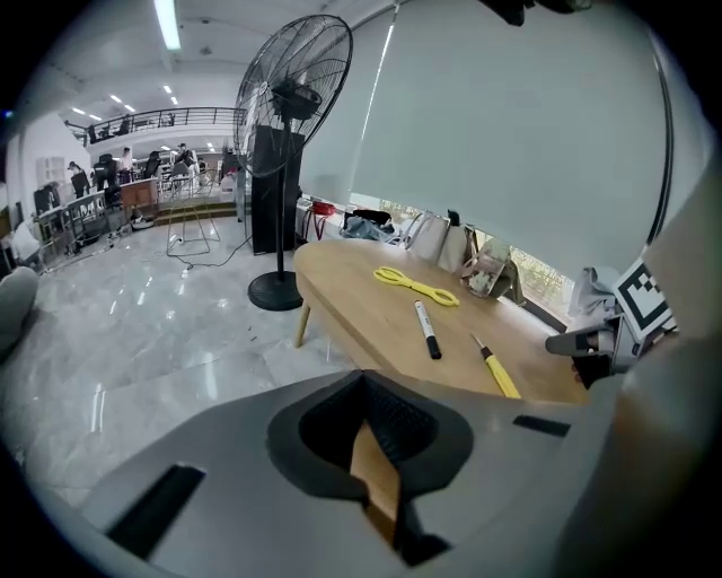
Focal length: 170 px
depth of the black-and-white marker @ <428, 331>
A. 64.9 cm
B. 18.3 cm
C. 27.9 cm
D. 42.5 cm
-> C
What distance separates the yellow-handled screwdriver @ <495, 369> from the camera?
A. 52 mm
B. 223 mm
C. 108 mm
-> B
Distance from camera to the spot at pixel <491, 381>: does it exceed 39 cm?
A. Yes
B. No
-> B
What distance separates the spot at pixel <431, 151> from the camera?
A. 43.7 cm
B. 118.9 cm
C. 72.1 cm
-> C
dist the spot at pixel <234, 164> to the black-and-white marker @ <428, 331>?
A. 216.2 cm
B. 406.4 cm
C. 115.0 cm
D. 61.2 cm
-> B
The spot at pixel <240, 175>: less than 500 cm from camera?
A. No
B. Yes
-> B
